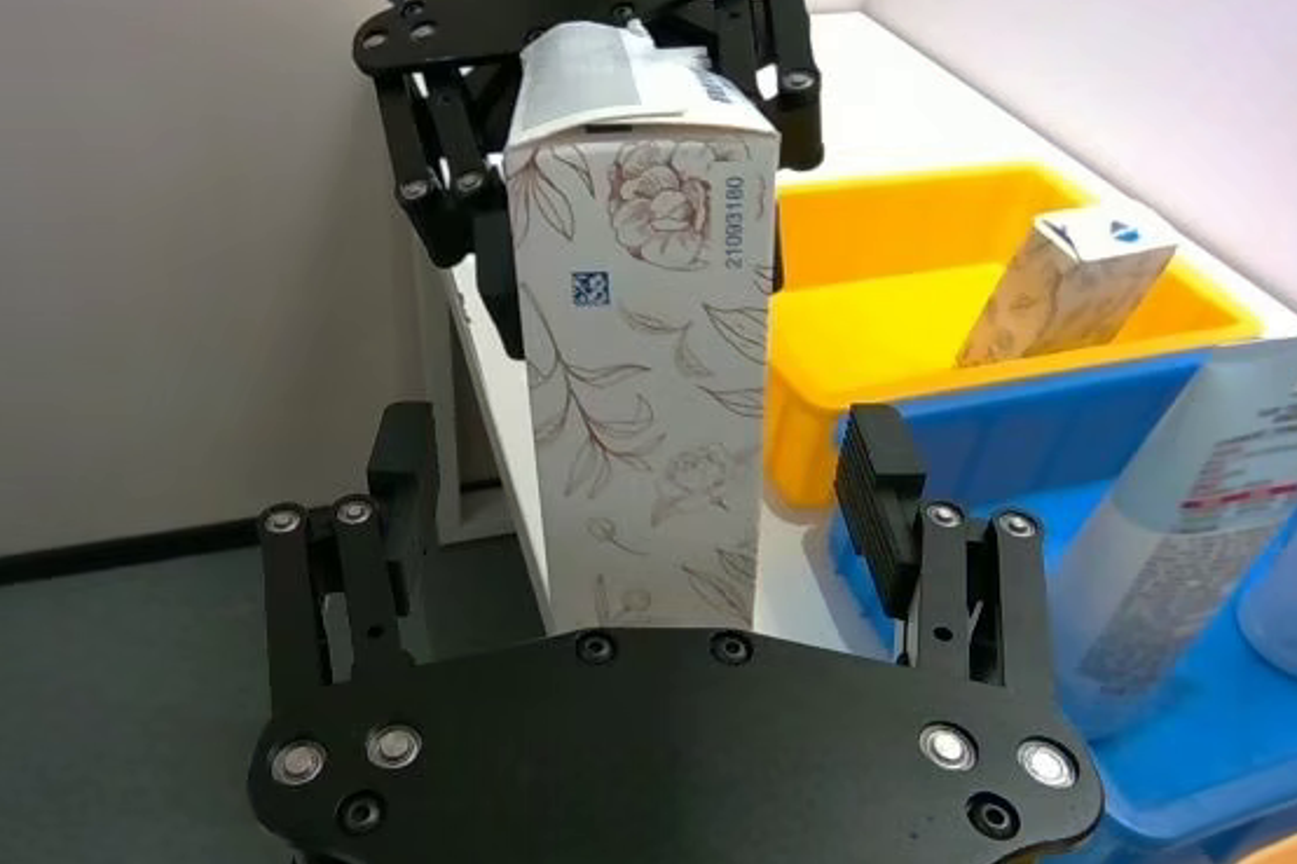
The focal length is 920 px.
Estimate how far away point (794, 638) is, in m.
0.387
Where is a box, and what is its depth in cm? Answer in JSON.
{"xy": [1087, 263], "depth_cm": 41.2}
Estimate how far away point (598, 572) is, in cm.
15.9
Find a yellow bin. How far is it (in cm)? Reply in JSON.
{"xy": [895, 258], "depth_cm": 58.2}
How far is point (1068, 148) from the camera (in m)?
0.715
